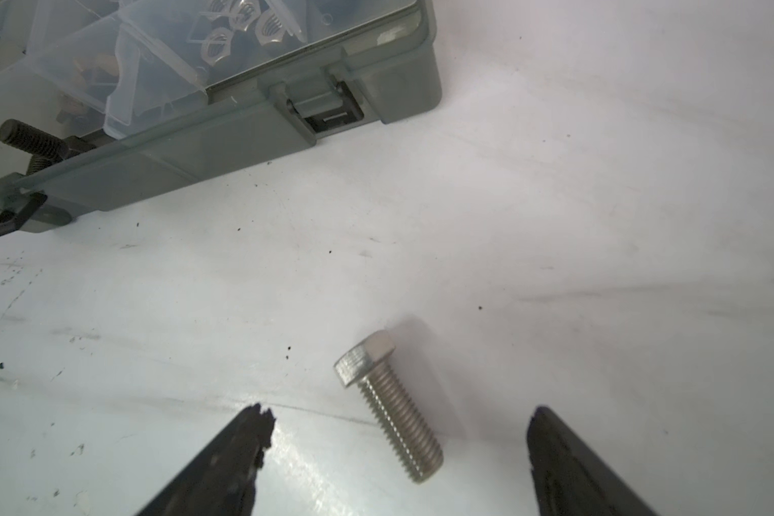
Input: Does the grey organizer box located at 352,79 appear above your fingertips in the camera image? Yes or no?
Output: Yes
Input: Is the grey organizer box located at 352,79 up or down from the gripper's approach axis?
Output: up
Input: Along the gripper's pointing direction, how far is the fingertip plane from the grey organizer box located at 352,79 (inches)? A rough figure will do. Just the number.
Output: 3
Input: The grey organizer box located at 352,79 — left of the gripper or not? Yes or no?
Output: Yes
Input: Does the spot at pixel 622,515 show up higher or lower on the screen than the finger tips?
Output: Lower
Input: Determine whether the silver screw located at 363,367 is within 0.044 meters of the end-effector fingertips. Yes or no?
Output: Yes
